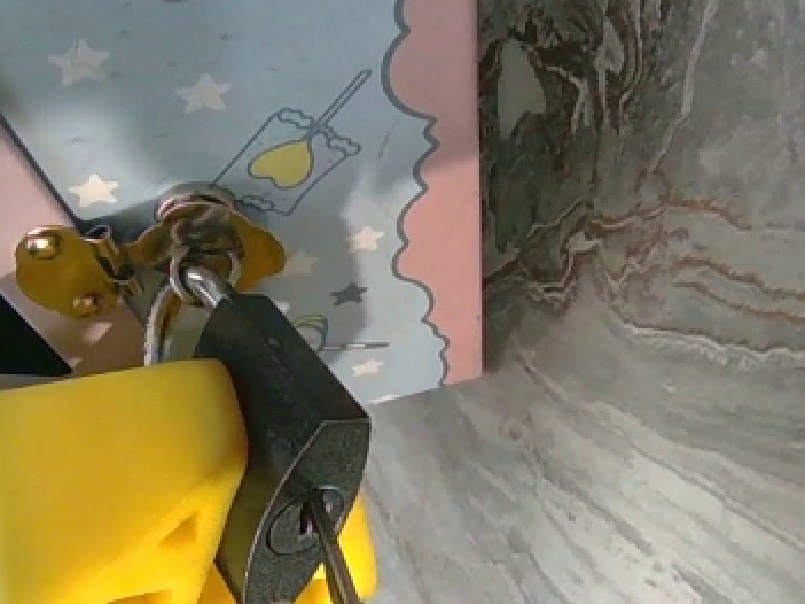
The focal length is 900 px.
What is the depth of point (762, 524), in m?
0.115
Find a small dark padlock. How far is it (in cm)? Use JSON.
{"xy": [306, 421], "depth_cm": 10.1}
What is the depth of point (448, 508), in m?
0.249
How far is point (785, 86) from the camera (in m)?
0.102
